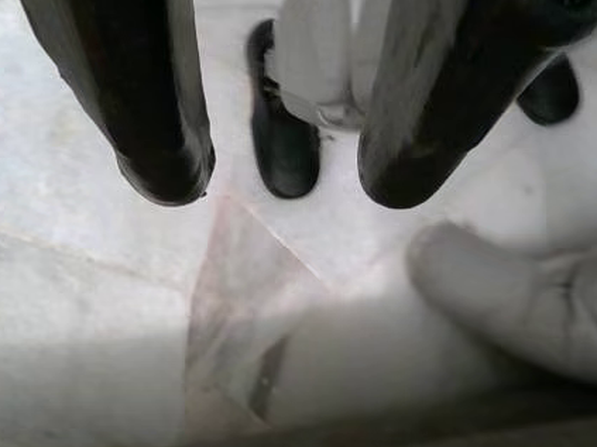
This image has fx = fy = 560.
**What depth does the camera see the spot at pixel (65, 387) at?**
Approx. 62.5 cm.

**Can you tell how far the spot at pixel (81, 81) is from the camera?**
Approx. 6.5 cm.

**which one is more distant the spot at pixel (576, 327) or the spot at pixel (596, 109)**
The spot at pixel (596, 109).

